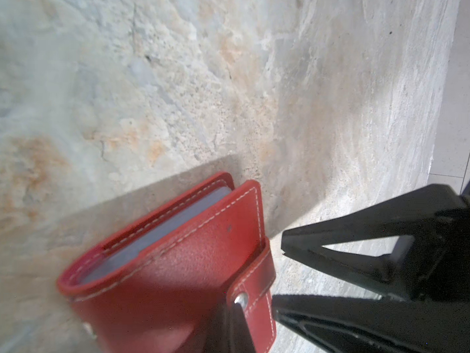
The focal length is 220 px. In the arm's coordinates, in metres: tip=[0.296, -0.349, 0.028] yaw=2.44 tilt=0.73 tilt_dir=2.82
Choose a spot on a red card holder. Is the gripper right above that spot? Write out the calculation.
Red card holder: pixel (144, 290)
Spot straight below the gripper: (202, 291)
Offset right in the picture ≈ -0.031 m
Offset up in the picture ≈ 0.025 m
Picture right, in the arm's axes = (cos(yaw), sin(yaw)) = (cos(2.44), sin(2.44)) = (-0.764, 0.645)
Picture up, in the arm's axes = (-sin(yaw), cos(yaw)) = (-0.645, -0.764)
Move = offset right × picture right + offset up × picture up = -0.031 × (-0.764, 0.645) + 0.025 × (-0.645, -0.764) = (0.008, -0.039) m
Goal = tip + move = (0.296, -0.349) + (0.008, -0.039) = (0.304, -0.388) m
Length of the move = √(0.008² + (-0.039)²) = 0.040 m
Lined up (within 0.02 m)? 0.040 ≥ 0.02, so no
